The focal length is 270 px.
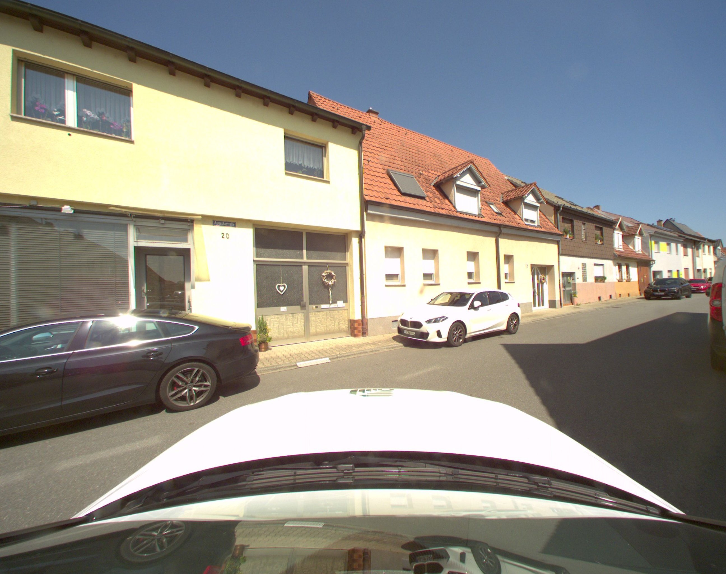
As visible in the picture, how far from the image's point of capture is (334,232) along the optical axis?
8528 mm

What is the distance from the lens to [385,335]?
28.9ft

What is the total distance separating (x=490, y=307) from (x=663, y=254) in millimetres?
33812

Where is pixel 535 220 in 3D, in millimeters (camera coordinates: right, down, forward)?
(9059, -3451, 14710)

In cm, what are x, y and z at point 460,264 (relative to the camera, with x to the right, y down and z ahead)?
(382, -86, 1117)

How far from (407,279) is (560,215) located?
41.2ft

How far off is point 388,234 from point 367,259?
4.10 feet

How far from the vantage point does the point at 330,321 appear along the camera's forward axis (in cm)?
838

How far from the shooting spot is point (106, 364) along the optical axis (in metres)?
3.25

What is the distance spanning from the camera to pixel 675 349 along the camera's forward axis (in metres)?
5.63

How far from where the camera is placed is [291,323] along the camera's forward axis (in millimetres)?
7724

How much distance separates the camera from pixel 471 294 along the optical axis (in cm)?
794

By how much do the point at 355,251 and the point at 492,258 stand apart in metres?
7.13

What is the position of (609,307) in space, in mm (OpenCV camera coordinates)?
(13806, 1243, 15521)

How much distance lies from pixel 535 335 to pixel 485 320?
1.66m

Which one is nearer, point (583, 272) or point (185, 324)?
point (185, 324)

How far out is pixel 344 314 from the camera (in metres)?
8.71

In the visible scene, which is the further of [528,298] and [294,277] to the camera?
[528,298]

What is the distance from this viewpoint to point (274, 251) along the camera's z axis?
7.51 meters

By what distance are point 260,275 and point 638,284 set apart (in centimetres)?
3188

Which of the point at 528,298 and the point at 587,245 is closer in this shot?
the point at 528,298

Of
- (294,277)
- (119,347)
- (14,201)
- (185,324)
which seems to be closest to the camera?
(119,347)

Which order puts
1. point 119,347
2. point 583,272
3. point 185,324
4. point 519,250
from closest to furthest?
1. point 119,347
2. point 185,324
3. point 519,250
4. point 583,272
